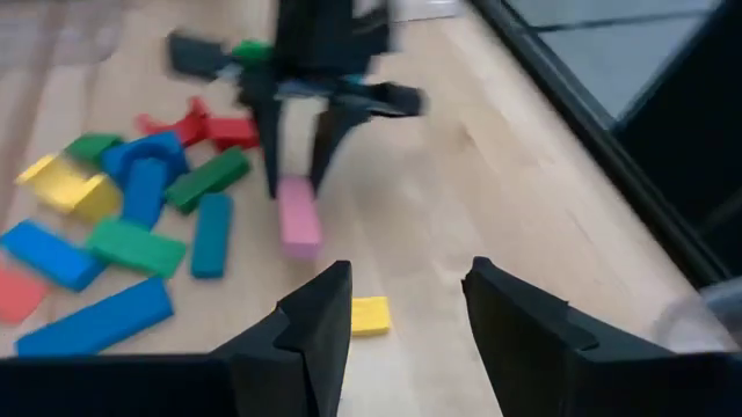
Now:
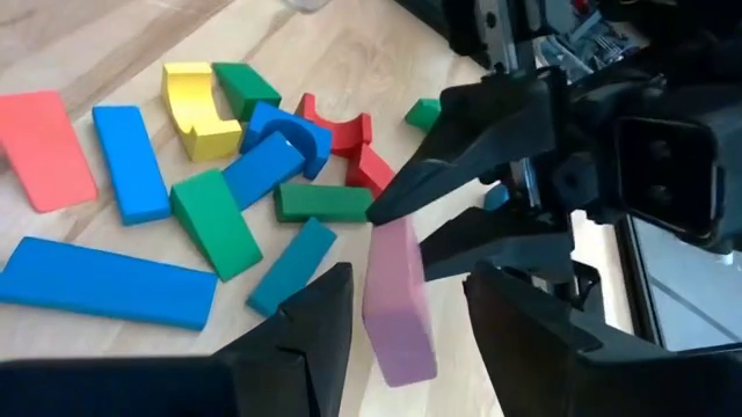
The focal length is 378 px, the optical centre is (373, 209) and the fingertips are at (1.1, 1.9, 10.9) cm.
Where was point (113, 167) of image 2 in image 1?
[42, 266]
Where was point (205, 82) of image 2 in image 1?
[57, 166]
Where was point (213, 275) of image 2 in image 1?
[156, 277]
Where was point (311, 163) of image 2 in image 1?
[173, 163]
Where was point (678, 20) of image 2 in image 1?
out of view
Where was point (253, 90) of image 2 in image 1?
[96, 147]
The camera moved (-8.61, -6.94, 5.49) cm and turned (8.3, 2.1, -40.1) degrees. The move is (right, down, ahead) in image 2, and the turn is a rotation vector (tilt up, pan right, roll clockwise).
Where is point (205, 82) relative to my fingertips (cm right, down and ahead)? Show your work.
Same point in image 1: (57, 166)
Lens distortion: small
Corrected for the turn = (57, 166) rotated by (-8.3, -2.1, 40.1) degrees = (132, 22)
Disparity in x = 132 - 205 = -73 px
Pixels from centre = 132 - 373 = -241 px
Depth = (focal length * move right - pixels from centre * move ahead) / disparity = (378 * (-8.61) - (-241) * 5.49) / (-73) = (-3254.58 - (-1323.09)) / (-73) = -1931.49 / (-73) = 26.5 cm
Right of the camera ≈ -11.9 cm
Down from the camera ≈ -9.0 cm
Offset = (right, down, depth) - fingertips = (-11.9, -9.0, 26.5) - (1.1, 1.9, 10.9) = (-13.0, -10.9, 15.6) cm
Is that point where the fingertips would close? no
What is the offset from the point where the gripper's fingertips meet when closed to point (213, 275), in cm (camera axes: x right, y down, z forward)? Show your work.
Same point in image 1: (156, 277)
Lens distortion: small
Corrected for the turn = (156, 277) rotated by (-8.3, -2.1, 40.1) degrees = (126, 165)
Disparity in y = 165 - 275 = -110 px
Pixels from centre = 165 - 209 = -44 px
Depth = (focal length * move down - pixels from centre * move ahead) / disparity = (378 * (-6.94) - (-44) * 5.49) / (-110) = (-2623.32 - (-241.56)) / (-110) = -2381.76 / (-110) = 21.7 cm
Right of the camera = (x - centre x) * depth / focal length = (213 - 373) * 21.7 / 378 = -9.2 cm
Down from the camera = (y - centre y) * depth / focal length = (275 - 209) * 21.7 / 378 = 3.8 cm
Offset = (right, down, depth) - fingertips = (-9.2, 3.8, 21.7) - (1.1, 1.9, 10.9) = (-10.3, 1.9, 10.8) cm
Is that point where the fingertips would close? no
